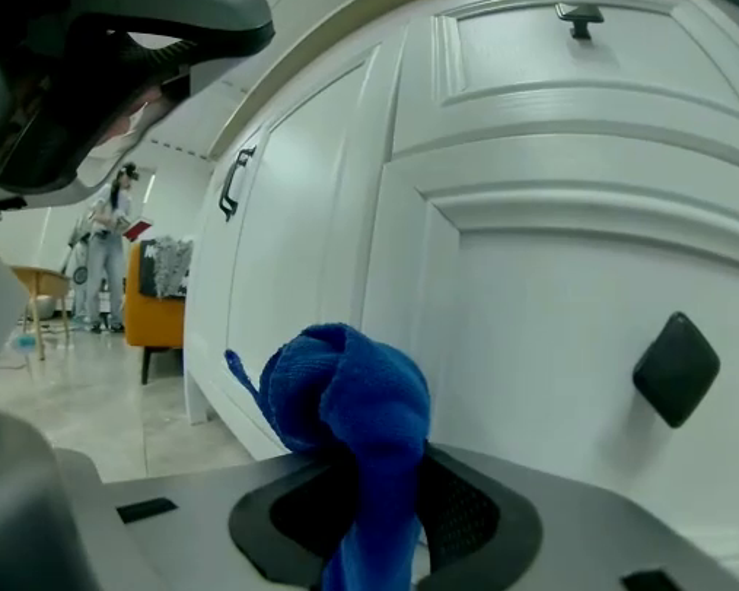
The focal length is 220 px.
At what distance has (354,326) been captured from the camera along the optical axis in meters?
0.125

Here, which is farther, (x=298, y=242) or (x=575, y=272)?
(x=298, y=242)

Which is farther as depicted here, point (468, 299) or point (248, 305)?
point (248, 305)

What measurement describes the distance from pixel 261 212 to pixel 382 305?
0.734 ft

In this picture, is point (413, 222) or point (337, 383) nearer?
point (337, 383)

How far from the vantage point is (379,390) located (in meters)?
0.081

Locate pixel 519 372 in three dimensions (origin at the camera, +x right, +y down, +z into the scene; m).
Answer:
(0.061, 0.030, 0.074)

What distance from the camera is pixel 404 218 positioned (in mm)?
115

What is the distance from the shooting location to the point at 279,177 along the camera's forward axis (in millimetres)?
241

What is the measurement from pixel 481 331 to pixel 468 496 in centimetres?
6.4

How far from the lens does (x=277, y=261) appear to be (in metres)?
0.204

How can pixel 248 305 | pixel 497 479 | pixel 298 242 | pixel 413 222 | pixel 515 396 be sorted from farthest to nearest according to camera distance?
pixel 248 305, pixel 298 242, pixel 413 222, pixel 515 396, pixel 497 479

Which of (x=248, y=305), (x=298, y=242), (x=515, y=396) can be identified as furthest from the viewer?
(x=248, y=305)

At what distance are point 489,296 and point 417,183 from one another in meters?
0.071

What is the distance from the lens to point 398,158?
0.126 metres

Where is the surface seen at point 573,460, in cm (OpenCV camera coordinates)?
(8.3, 6.4, 5.2)

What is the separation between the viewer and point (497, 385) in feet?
0.257

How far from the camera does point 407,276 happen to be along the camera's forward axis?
0.358 ft

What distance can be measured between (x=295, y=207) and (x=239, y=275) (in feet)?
0.433

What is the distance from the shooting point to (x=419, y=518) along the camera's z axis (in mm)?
70

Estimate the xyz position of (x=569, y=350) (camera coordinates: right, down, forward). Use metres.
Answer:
(0.077, 0.019, 0.064)

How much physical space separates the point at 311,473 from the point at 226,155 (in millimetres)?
707

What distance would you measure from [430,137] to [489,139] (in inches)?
1.34
